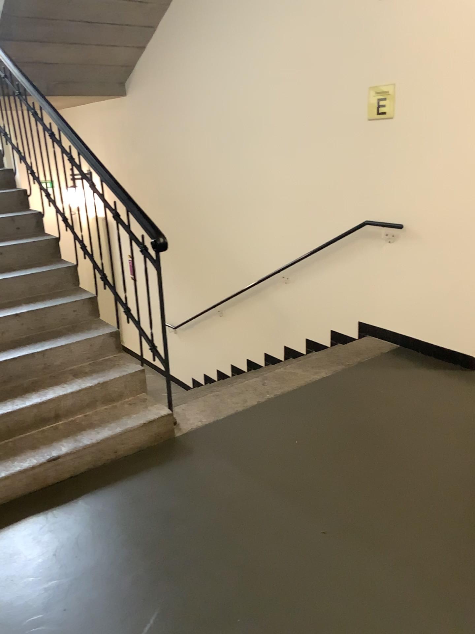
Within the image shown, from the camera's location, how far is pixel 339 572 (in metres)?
1.89

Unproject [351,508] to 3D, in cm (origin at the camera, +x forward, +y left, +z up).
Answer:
(221, -48, -83)

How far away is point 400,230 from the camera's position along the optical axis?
3.68 meters

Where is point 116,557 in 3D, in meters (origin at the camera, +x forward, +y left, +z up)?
(1.99, 0.46, -0.94)

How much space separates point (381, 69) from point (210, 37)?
2.08 meters

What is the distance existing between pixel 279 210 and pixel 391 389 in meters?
2.06

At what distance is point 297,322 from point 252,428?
1981mm

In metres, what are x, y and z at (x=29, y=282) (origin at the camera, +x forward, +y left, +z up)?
(3.39, 1.34, 0.18)

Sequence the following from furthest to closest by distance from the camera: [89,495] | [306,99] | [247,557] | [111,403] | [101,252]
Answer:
[306,99]
[101,252]
[111,403]
[89,495]
[247,557]

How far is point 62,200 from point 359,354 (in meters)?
2.41

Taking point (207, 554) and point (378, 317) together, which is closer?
point (207, 554)

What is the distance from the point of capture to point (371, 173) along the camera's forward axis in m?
3.78

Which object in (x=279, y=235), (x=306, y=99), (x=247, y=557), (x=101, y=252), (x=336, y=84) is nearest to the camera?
(x=247, y=557)

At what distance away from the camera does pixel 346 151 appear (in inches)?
154

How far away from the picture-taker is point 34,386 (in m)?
2.78

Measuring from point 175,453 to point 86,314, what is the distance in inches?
44.5

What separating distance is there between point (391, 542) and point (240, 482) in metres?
0.71

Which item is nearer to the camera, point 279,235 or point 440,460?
point 440,460

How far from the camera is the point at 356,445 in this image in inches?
105

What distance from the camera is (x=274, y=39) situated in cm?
427

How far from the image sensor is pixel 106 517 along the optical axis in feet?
7.24

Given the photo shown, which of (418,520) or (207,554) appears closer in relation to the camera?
(207,554)

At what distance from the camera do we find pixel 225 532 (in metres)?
2.10
